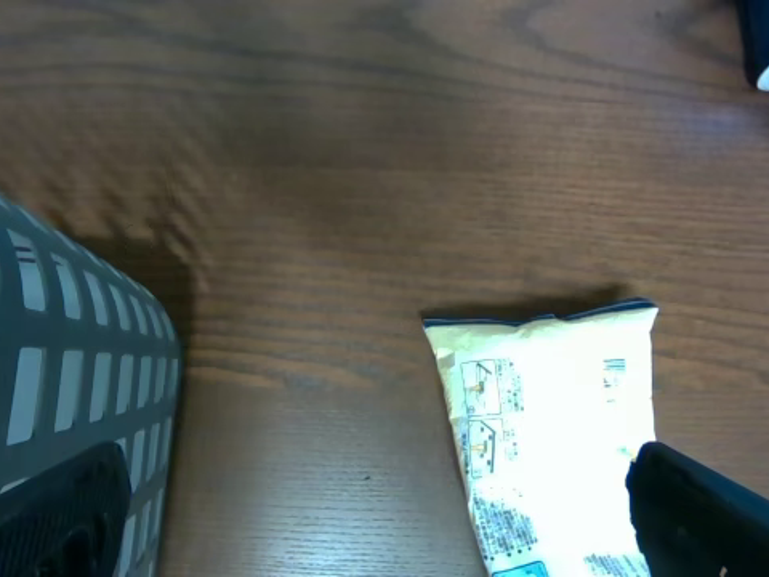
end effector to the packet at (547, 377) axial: 166 millimeters
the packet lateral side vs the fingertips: right
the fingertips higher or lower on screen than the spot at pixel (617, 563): higher
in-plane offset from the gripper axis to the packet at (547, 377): right by 96 millimeters, down by 98 millimeters
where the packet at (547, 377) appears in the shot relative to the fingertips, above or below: above
